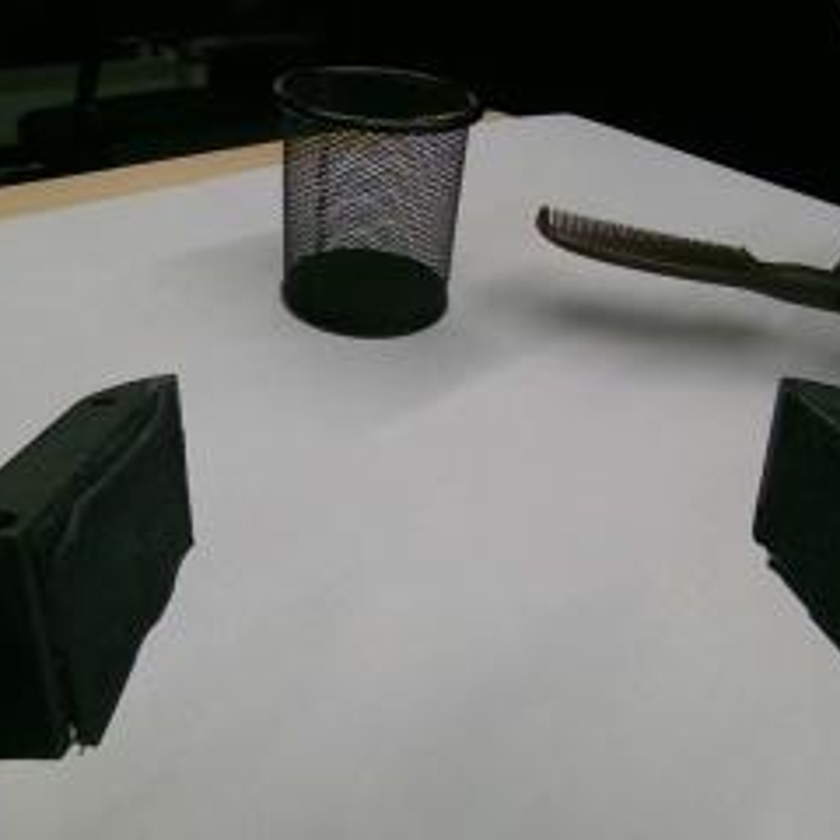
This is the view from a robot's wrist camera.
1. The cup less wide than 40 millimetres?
no
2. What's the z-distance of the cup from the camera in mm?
about 290 millimetres
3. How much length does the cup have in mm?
about 127 millimetres
